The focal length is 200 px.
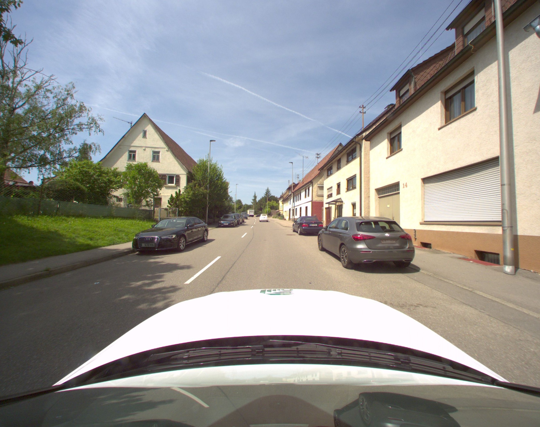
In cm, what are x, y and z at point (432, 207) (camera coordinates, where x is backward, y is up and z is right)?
(-819, 20, 643)

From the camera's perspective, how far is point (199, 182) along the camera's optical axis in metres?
23.4

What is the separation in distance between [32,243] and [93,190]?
11498 mm

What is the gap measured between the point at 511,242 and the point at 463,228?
1.41m

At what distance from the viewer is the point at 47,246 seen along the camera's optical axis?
717 cm

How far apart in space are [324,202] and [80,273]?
70.7ft

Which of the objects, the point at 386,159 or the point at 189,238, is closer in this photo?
the point at 189,238

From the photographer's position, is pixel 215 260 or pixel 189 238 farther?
pixel 189 238

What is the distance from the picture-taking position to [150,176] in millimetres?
14881

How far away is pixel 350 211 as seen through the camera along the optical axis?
16.3m

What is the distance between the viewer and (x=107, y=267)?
19.5 feet

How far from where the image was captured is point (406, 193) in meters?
9.59

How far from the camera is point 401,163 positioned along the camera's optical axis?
10022 mm

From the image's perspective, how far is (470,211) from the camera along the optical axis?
21.7 feet

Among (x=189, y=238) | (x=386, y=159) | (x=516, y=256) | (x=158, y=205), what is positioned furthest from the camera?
(x=158, y=205)

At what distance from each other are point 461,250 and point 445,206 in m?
1.71

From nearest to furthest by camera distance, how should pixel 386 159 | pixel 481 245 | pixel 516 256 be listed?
pixel 516 256, pixel 481 245, pixel 386 159

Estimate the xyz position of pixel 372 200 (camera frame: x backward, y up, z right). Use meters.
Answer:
(-12.89, 0.75, 6.29)

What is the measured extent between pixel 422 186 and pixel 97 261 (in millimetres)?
12641

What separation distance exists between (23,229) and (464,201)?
1553 cm

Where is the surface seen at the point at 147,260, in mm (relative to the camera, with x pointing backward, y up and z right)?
(-6924, -1621, -4340)

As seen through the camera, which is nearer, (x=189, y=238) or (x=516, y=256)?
(x=516, y=256)

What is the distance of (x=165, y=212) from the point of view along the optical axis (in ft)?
71.0
